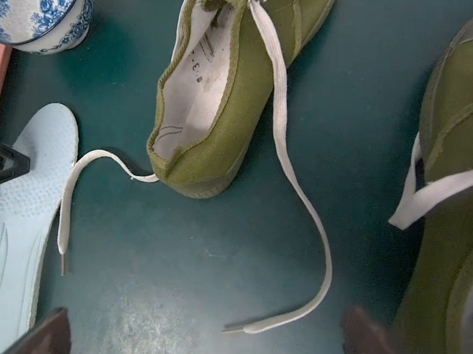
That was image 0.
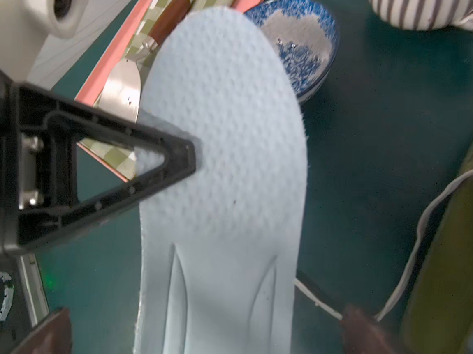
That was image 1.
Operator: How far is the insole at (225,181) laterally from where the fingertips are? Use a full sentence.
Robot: Taken left-right from the claw, the insole at (225,181) is located 0.012 m to the right.
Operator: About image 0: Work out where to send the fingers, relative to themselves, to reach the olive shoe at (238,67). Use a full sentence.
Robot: Measured from the fingertips in the gripper frame, the olive shoe at (238,67) lies 0.028 m to the right, 0.060 m up and 0.147 m forward.
